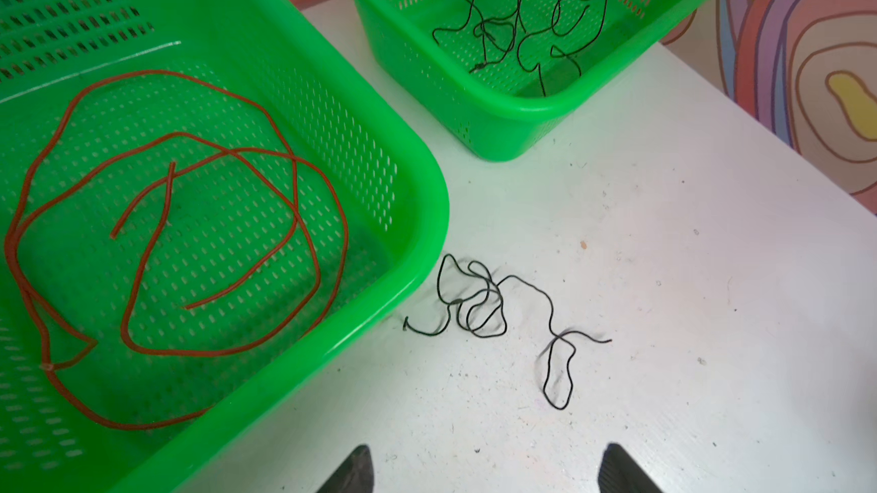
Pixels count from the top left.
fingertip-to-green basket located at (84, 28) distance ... 437 millimeters
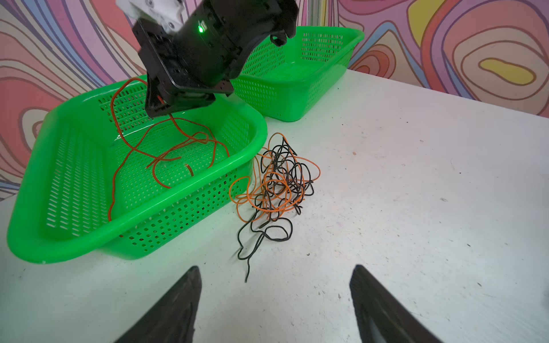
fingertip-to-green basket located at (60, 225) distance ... 245 millimeters
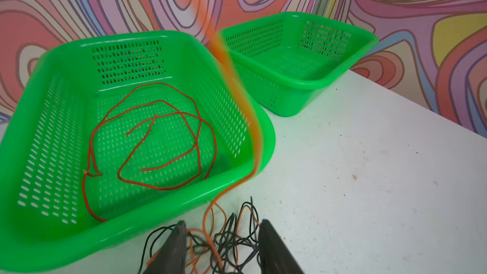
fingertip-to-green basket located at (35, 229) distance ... 168 millimeters
